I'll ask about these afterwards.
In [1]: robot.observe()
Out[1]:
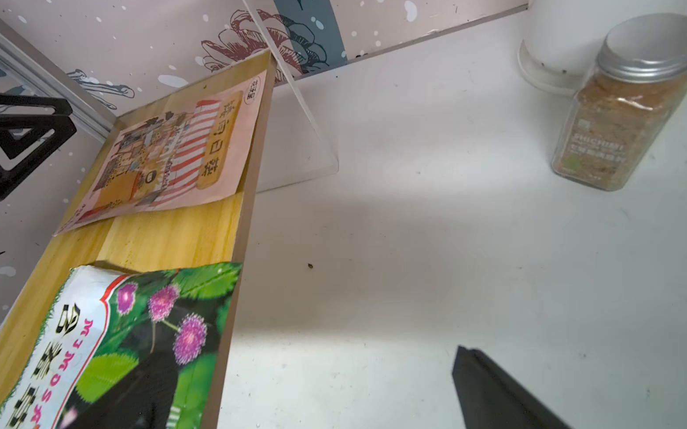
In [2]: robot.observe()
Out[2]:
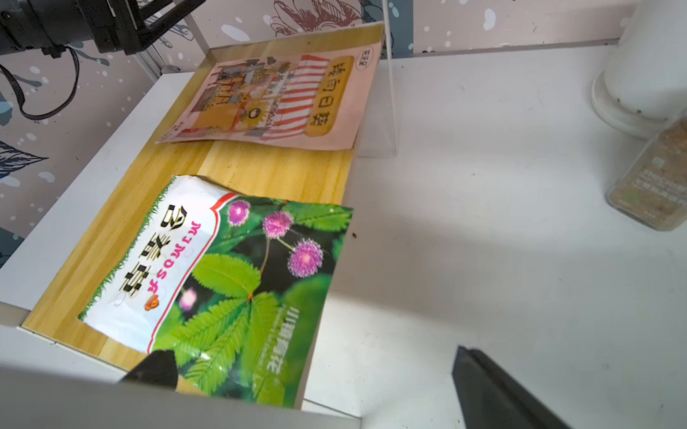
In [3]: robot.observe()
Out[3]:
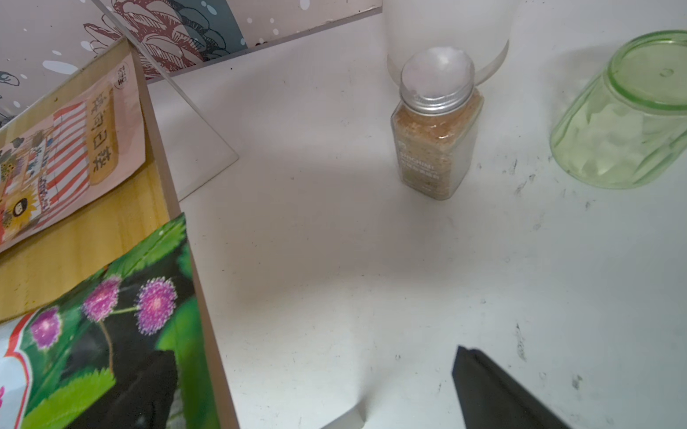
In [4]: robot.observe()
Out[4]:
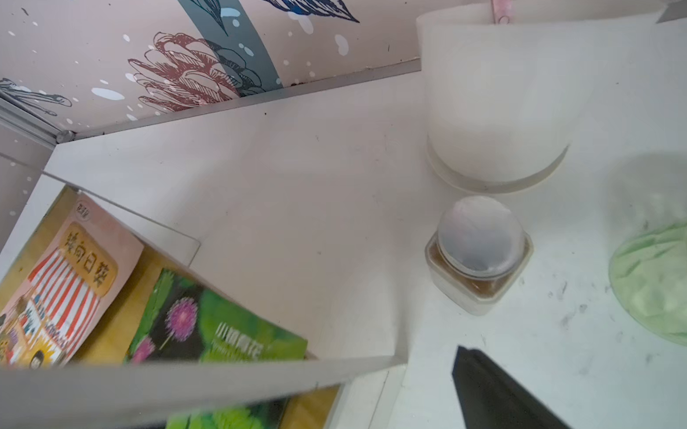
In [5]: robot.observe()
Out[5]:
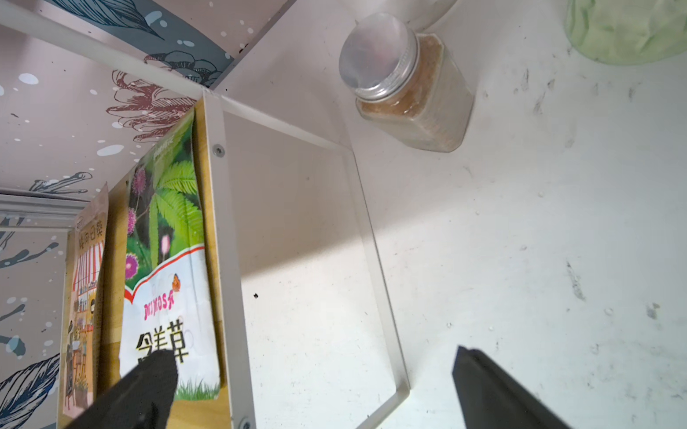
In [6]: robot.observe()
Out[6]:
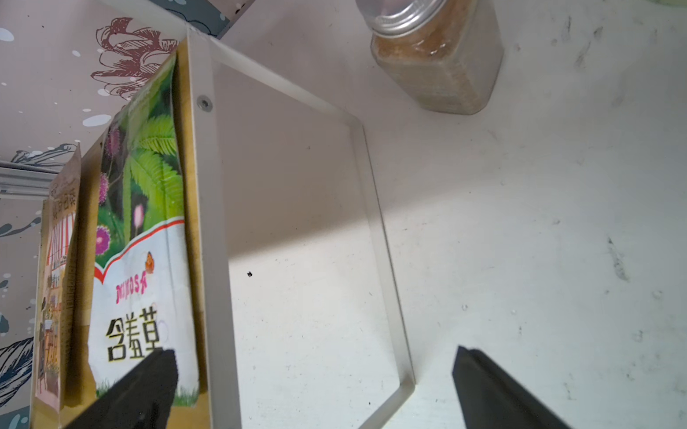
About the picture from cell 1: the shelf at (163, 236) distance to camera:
17.4 centimetres
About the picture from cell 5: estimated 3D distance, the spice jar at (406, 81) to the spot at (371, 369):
22.5 centimetres
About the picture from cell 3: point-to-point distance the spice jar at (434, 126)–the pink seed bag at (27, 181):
26.6 centimetres
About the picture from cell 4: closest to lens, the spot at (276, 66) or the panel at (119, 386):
The panel at (119, 386)
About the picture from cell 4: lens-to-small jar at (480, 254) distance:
16.9 centimetres
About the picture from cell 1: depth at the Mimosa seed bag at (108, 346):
14.5 centimetres
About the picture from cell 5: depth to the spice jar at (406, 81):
16.0 centimetres
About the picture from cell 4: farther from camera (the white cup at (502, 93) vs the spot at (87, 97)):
The spot at (87, 97)
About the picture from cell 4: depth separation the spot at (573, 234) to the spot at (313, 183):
9.5 centimetres
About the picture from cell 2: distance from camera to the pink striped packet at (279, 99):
23.4 centimetres
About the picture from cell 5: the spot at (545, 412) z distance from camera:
7.3 centimetres
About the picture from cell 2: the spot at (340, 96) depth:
21.7 centimetres
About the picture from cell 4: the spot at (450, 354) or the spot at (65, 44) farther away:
The spot at (65, 44)
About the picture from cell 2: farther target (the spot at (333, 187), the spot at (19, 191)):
The spot at (19, 191)
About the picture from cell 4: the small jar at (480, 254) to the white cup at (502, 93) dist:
8.4 centimetres
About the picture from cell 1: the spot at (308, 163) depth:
39.5 centimetres
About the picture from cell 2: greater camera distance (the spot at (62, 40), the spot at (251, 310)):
The spot at (62, 40)
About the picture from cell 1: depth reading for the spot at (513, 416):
7.4 centimetres
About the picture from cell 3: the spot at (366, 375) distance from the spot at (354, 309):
4.6 centimetres
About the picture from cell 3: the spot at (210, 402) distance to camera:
9.2 centimetres
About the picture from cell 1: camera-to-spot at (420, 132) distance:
35.8 centimetres
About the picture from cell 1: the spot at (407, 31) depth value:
46.8 centimetres
